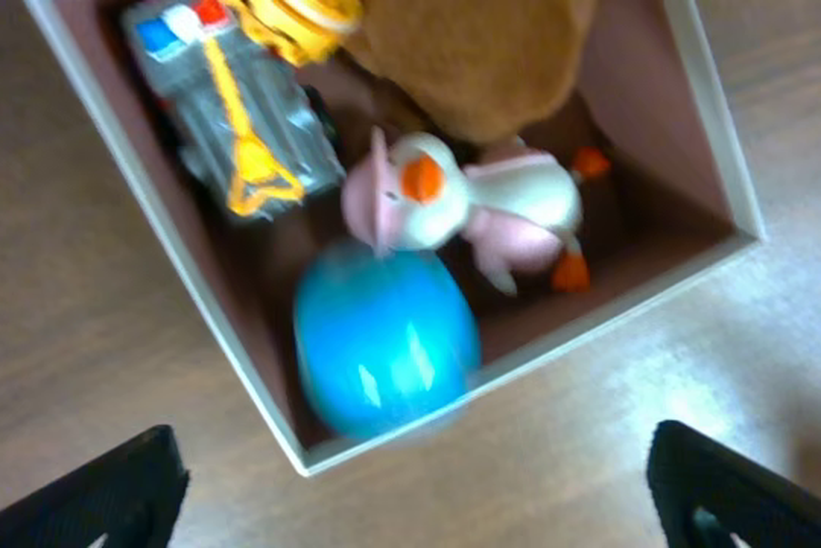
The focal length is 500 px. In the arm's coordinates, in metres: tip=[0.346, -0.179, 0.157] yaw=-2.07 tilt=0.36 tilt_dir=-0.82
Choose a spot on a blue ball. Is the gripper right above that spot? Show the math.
Blue ball: pixel (383, 317)
Going straight down, the gripper lands at: (392, 348)
Gap right in the picture ≈ -0.003 m
Gap up in the picture ≈ 0.010 m
Picture right, in the arm's axes = (cos(yaw), sin(yaw)) = (cos(-2.07), sin(-2.07)) = (-0.479, -0.878)
Picture up, in the arm's axes = (-sin(yaw), cos(yaw)) = (0.878, -0.479)
Move = gap right · picture right + gap up · picture up = -0.003 · (-0.479, -0.878) + 0.010 · (0.878, -0.479) = (0.010, -0.002) m
Target = tip + move = (0.346, -0.179) + (0.010, -0.002) = (0.356, -0.181) m
Length of the move = √(0.010² + (-0.002)²) = 0.010 m
Lined up (within 0.02 m)? 0.010 < 0.02, so yes
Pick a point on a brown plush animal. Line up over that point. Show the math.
Brown plush animal: pixel (478, 55)
Going straight down, the gripper lands at: (392, 348)
Gap right in the picture ≈ 0.032 m
Gap up in the picture ≈ 0.104 m
Picture right, in the arm's axes = (cos(yaw), sin(yaw)) = (cos(-2.07), sin(-2.07)) = (-0.479, -0.878)
Picture up, in the arm's axes = (-sin(yaw), cos(yaw)) = (0.878, -0.479)
Move = gap right · picture right + gap up · picture up = 0.032 · (-0.479, -0.878) + 0.104 · (0.878, -0.479) = (0.076, -0.078) m
Target = tip + move = (0.346, -0.179) + (0.076, -0.078) = (0.422, -0.257) m
Length of the move = √(0.076² + (-0.078)²) = 0.109 m
Already lined up (within 0.02 m)? 0.109 ≥ 0.02, so no
